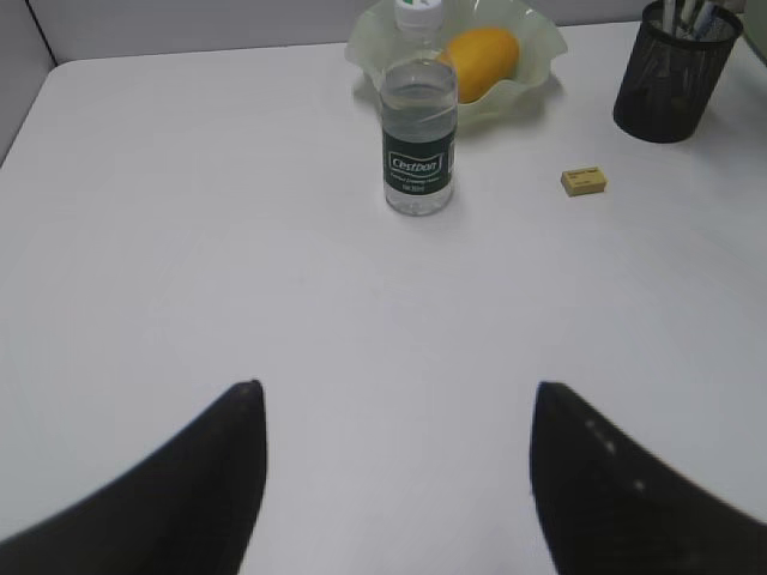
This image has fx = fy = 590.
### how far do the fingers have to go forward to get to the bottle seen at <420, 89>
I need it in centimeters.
About 32.1 cm.

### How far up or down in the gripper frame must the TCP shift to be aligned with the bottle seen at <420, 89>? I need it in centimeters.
Move 4.6 cm up.

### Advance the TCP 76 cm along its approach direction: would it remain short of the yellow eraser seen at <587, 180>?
No

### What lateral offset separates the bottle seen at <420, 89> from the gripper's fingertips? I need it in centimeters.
Something like 1.9 cm right.

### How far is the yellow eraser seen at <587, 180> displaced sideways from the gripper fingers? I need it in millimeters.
Estimate: 164 mm right.

